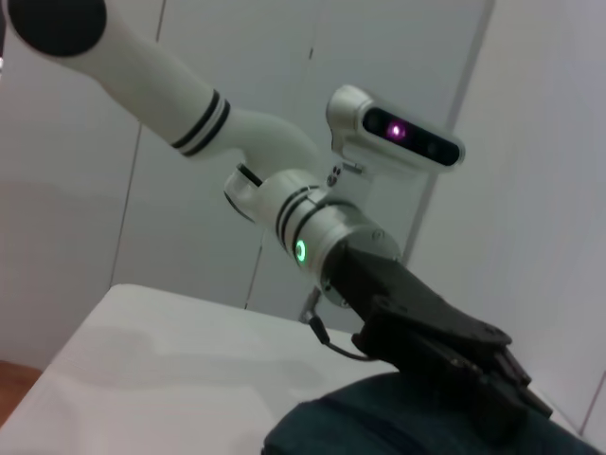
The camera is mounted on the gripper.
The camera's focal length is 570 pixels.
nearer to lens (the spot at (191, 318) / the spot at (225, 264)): spot at (191, 318)
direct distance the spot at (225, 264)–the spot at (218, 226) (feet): 0.4
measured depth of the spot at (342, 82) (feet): 4.7
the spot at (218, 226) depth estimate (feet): 5.3
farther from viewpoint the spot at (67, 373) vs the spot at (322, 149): spot at (322, 149)
